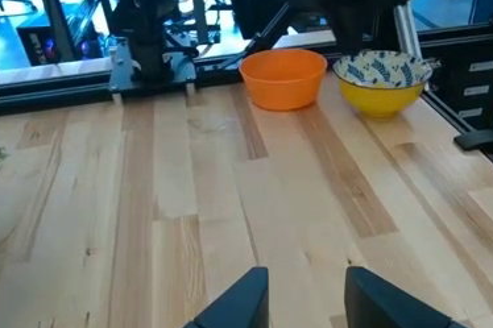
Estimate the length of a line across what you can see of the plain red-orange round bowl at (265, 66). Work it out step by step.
Physical size ≈ 10.3 cm
Opposite edges: (244, 79), (322, 79)
Size in pixels = 322 - 244 = 78 px
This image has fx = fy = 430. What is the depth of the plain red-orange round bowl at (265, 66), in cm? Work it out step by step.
Distance from the camera = focal length * physical size / size in pixels = 430 * 10.3 / 78 = 56.8 cm
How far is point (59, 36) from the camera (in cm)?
179.0
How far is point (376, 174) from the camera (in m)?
0.455
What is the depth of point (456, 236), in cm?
37.6
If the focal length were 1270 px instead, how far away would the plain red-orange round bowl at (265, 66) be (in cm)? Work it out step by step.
Distance from the camera = focal length * physical size / size in pixels = 1270 * 10.3 / 78 = 167.7 cm
